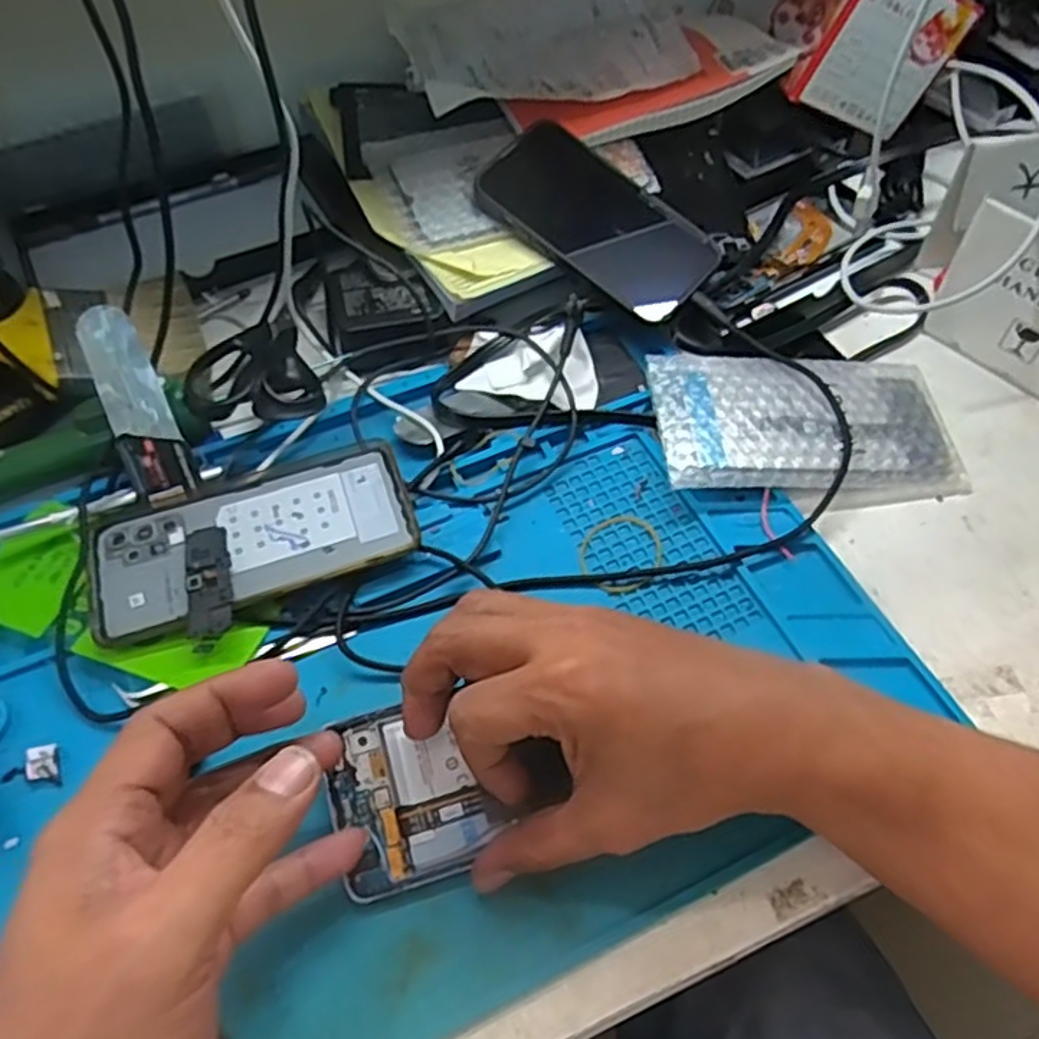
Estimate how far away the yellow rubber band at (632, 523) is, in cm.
43.1
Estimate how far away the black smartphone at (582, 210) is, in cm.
51.2
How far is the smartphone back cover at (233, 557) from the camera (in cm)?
42.3
